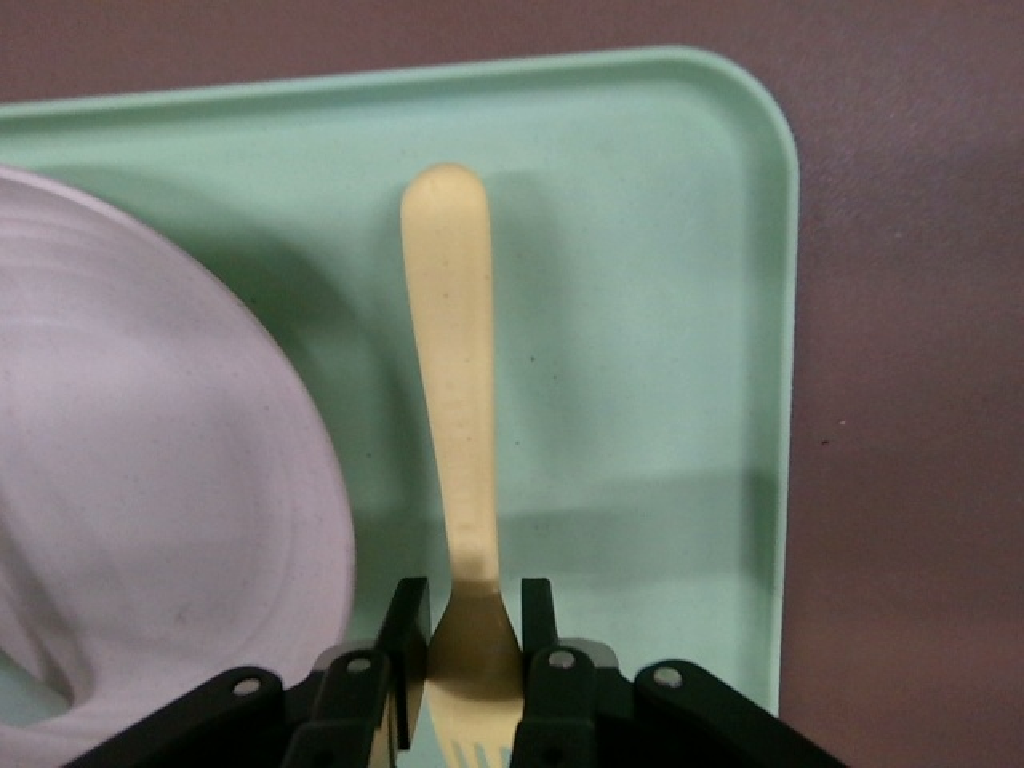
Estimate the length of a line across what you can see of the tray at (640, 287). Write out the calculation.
True span ≈ 16.0 cm
Edge pixels: (384, 612), (402, 71)
Apparent span = √((402 − 384)² + (612 − 71)²) = 541 px
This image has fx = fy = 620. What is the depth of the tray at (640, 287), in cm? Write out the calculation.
Distance = focal length × true span ÷ apparent span = 620 × 16.0 ÷ 541 = 18.3 cm
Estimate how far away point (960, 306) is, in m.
0.176
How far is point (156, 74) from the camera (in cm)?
16.5
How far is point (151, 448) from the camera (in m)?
0.186
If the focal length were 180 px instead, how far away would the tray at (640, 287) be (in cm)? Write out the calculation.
Distance = focal length × true span ÷ apparent span = 180 × 16.0 ÷ 541 = 5.3 cm
